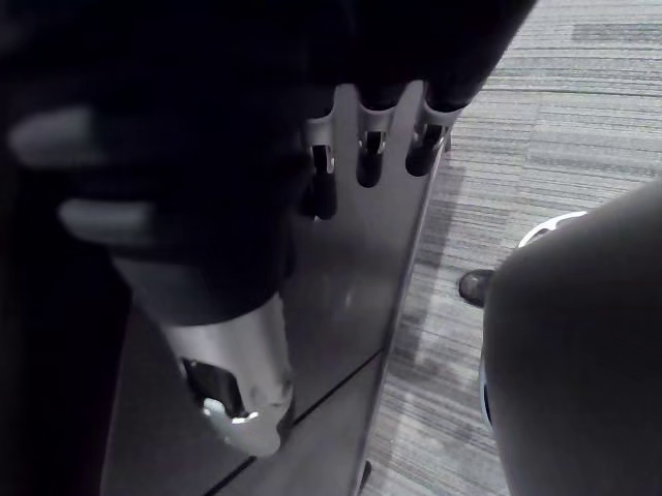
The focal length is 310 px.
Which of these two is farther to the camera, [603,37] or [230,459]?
[603,37]

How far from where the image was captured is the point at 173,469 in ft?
0.33

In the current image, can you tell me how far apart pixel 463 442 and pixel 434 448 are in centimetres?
5.6

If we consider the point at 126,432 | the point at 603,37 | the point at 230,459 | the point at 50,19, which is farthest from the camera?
the point at 603,37

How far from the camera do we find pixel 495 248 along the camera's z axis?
57.1 cm

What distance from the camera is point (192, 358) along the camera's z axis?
63 mm

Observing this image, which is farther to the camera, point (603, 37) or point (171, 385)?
point (603, 37)

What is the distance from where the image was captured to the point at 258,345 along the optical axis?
0.07 metres

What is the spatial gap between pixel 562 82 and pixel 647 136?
165 mm

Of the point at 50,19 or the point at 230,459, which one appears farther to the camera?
the point at 230,459

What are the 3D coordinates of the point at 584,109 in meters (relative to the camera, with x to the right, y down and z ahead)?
(0.453, -0.257, 0.534)

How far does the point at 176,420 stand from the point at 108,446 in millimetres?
19

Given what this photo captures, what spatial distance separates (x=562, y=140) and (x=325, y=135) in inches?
24.03

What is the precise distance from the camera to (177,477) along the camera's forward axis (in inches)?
4.09

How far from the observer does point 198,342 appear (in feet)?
0.20

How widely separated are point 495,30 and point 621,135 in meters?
0.67

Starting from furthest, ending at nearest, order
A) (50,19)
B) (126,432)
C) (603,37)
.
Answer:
(603,37), (126,432), (50,19)

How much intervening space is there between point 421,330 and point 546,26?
0.62 metres

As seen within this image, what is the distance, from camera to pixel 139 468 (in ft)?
0.29

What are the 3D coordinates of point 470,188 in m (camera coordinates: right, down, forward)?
(0.281, -0.132, 0.596)

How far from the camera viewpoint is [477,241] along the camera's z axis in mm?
583

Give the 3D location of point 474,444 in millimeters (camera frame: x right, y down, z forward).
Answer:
(276, 343, 565)

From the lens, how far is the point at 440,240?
2.008 ft
